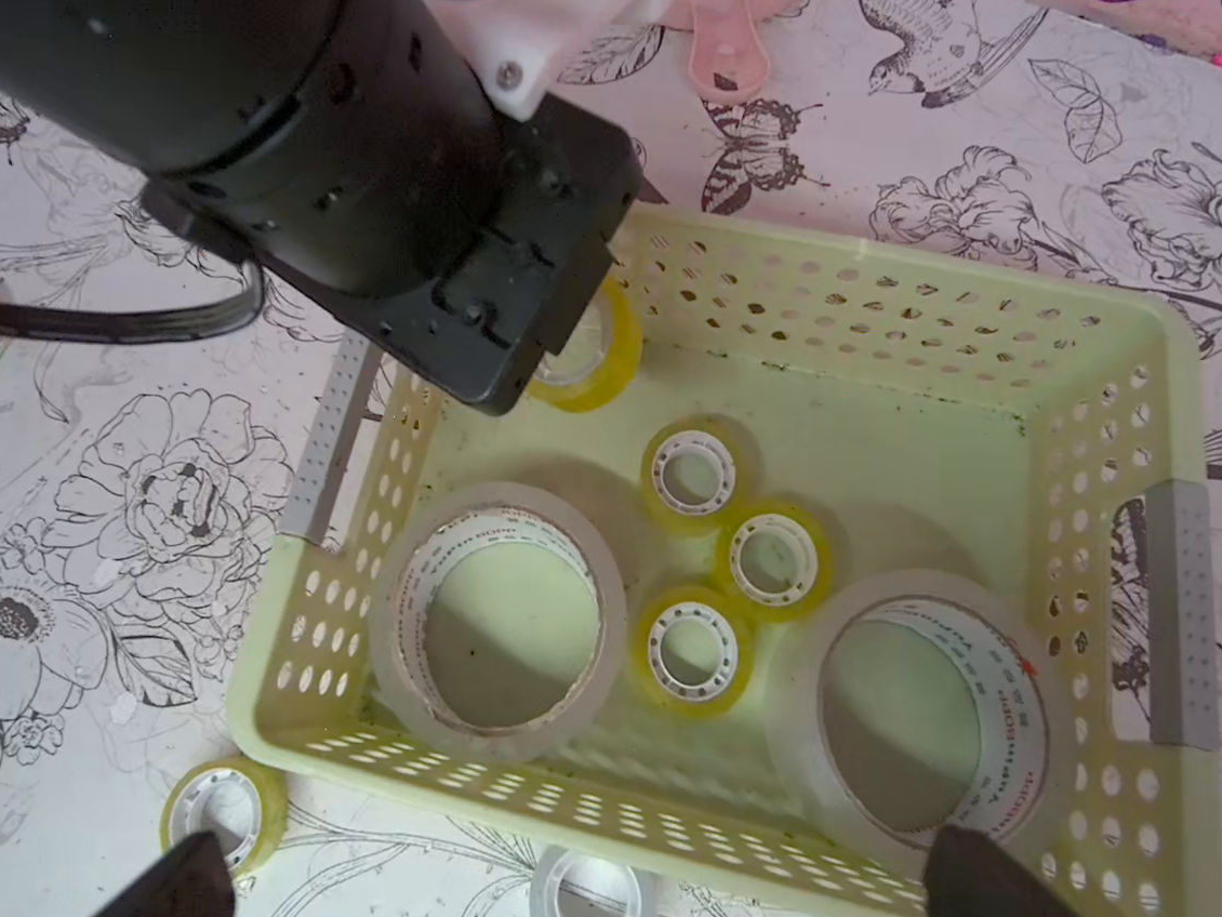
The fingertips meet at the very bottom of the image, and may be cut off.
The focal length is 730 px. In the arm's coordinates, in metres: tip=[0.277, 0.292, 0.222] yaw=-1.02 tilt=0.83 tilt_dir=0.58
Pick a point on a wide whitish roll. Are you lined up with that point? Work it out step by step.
Wide whitish roll: pixel (500, 614)
Spot straight below the gripper: (599, 814)
Offset right in the picture ≈ -0.044 m
Offset up in the picture ≈ 0.070 m
Picture right, in the arm's axes = (cos(yaw), sin(yaw)) = (cos(-1.02), sin(-1.02)) = (0.523, -0.852)
Picture up, in the arm's axes = (-sin(yaw), cos(yaw)) = (0.852, 0.523)
Move = offset right · picture right + offset up · picture up = -0.044 · (0.523, -0.852) + 0.070 · (0.852, 0.523) = (0.037, 0.074) m
New position = tip + move = (0.277, 0.292) + (0.037, 0.074) = (0.314, 0.366) m
Length of the move = √(0.037² + 0.074²) = 0.083 m
Lined up (within 0.02 m)? 0.083 ≥ 0.02, so no
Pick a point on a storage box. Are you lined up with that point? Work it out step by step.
Storage box: pixel (834, 293)
Spot straight below the gripper: (599, 814)
Offset right in the picture ≈ 0.096 m
Offset up in the picture ≈ 0.184 m
Picture right, in the arm's axes = (cos(yaw), sin(yaw)) = (cos(-1.02), sin(-1.02)) = (0.523, -0.852)
Picture up, in the arm's axes = (-sin(yaw), cos(yaw)) = (0.852, 0.523)
Move = offset right · picture right + offset up · picture up = 0.096 · (0.523, -0.852) + 0.184 · (0.852, 0.523) = (0.207, 0.014) m
New position = tip + move = (0.277, 0.292) + (0.207, 0.014) = (0.484, 0.306) m
Length of the move = √(0.207² + 0.014²) = 0.207 m
Lined up (within 0.02 m)? 0.207 ≥ 0.02, so no
